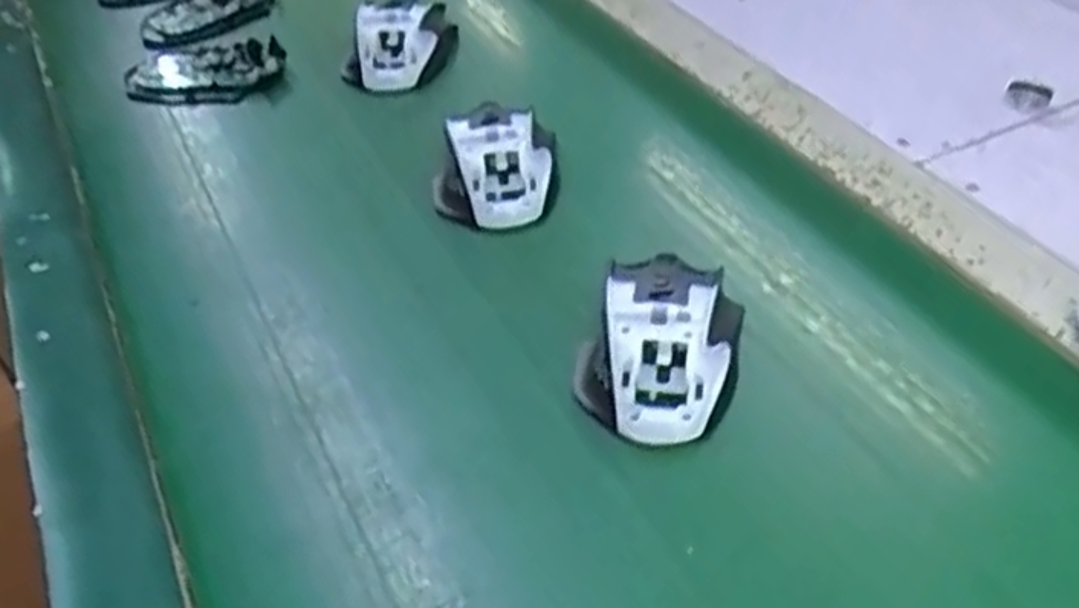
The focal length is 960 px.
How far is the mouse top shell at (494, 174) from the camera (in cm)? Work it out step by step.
Opposite edges: (494, 102), (494, 231)
True span ≈ 7.8 cm
Span in the image = 231 − 102 = 129 px
Distance = focal length × true span / span in the image = 960 × 7.8 / 129 = 58.0 cm
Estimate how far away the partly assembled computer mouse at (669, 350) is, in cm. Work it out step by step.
Opposite edges: (660, 253), (660, 447)
True span ≈ 9.3 cm
Span in the image = 447 − 253 = 194 px
Distance = focal length × true span / span in the image = 960 × 9.3 / 194 = 46.0 cm
